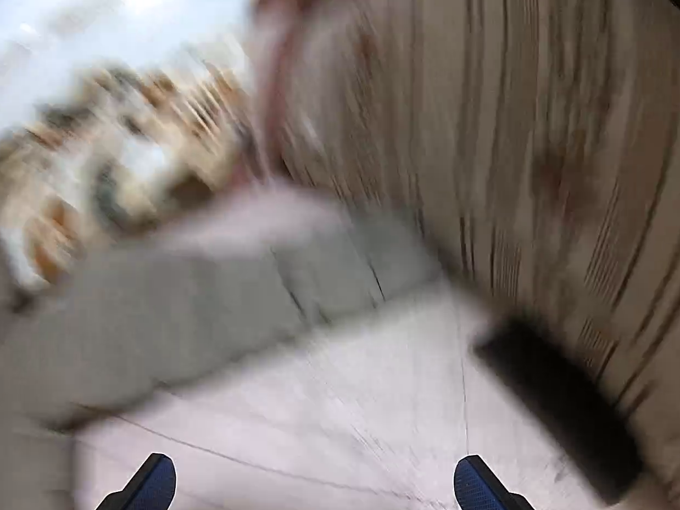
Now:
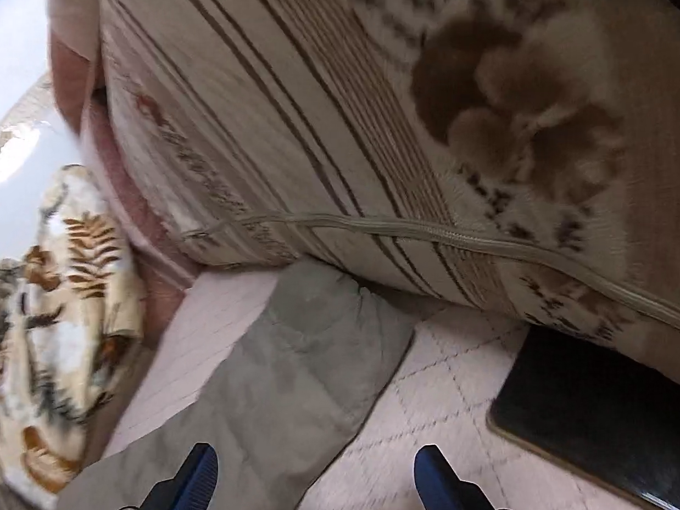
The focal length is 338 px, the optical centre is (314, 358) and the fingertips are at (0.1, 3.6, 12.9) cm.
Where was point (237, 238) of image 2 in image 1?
[342, 165]
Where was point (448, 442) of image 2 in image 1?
[438, 345]
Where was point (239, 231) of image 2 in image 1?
[350, 160]
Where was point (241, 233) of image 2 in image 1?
[350, 162]
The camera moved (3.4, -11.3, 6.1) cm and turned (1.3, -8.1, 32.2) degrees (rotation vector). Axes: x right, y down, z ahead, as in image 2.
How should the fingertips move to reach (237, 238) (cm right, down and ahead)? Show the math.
Match in image 1: (342, 165)
Lens distortion: too large to triangulate
Estimated depth ≈ 32.2 cm
Right of the camera ≈ -7.8 cm
Down from the camera ≈ -12.2 cm
Offset = (right, down, depth) - fingertips = (-7.8, -12.2, 32.2) - (0.1, 3.6, 12.9) = (-7.9, -15.8, 19.3) cm
If I closed now, would that point be between the fingertips? no
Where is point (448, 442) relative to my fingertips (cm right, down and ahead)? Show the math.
Match in image 1: (438, 345)
Lens distortion: small
Corrected for the turn = (438, 345) rotated by (-1.3, 8.1, -32.2) degrees = (466, 270)
Disparity in y = 270 - 442 = -172 px
Pixels from centre = 270 - 358 = -88 px
Depth = (focal length * move down - pixels from centre * move ahead) / disparity = (338 * (-11.3) - (-88) * 6.1) / (-172) = (-3819.4 - (-536.8)) / (-172) = -3282.6 / (-172) = 19.1 cm
Right of the camera ≈ 8.2 cm
Down from the camera ≈ 5.2 cm
Offset = (right, down, depth) - fingertips = (8.2, 5.2, 19.1) - (0.1, 3.6, 12.9) = (8.1, 1.6, 6.2) cm
If I closed now, would that point be between the fingertips? no
